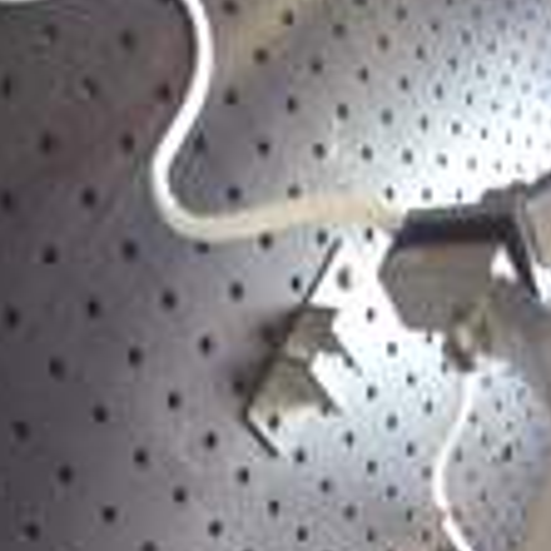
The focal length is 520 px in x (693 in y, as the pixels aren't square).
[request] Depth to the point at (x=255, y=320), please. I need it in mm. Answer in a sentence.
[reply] The camera sees the point at (x=255, y=320) at a depth of 254 millimeters.
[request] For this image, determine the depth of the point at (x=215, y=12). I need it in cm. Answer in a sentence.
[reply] The distance between the lens and the point at (x=215, y=12) is 23.5 centimeters.
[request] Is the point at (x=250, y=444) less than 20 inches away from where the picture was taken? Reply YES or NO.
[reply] YES
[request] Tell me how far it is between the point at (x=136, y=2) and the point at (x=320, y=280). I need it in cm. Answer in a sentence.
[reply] Between the point at (x=136, y=2) and the point at (x=320, y=280), the distance is 13.9 centimeters.
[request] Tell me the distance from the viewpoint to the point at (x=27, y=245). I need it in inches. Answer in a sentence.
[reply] The estimated depth of the point at (x=27, y=245) from the camera is 7.6 inches.
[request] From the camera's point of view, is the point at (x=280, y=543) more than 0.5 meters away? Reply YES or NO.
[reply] NO
